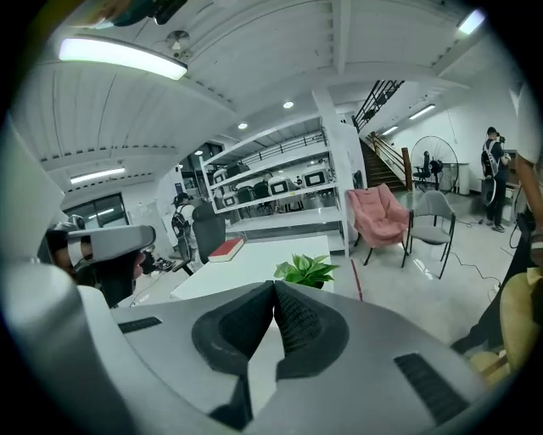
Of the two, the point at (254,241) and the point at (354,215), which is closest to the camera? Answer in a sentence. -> In the comparison between the point at (254,241) and the point at (354,215), the closer to the camera is the point at (354,215).
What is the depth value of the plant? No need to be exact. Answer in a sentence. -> From the viewpoint of this photo, the plant is 0.3 meters away.
